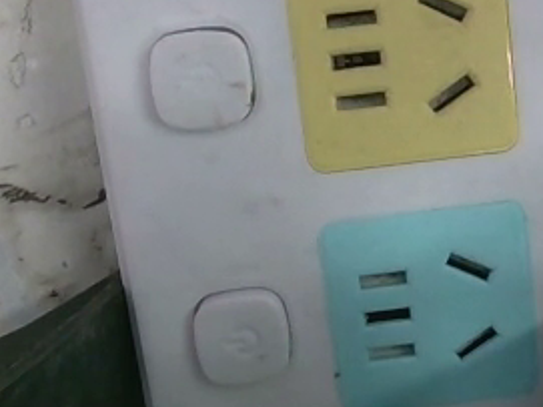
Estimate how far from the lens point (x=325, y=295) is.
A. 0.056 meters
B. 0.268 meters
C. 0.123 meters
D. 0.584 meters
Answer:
C
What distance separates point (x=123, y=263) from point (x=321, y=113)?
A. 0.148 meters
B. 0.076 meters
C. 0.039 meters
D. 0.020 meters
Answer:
C
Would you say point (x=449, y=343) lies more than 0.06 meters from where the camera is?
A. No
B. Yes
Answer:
B
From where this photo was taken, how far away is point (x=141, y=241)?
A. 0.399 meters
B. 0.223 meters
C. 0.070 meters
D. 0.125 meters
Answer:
D
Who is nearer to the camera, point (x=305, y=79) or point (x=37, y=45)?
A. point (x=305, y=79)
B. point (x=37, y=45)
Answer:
A
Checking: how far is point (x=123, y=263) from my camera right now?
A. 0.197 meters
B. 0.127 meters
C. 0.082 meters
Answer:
B
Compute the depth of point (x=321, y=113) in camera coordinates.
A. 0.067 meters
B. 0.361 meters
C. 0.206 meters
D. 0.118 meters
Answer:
D
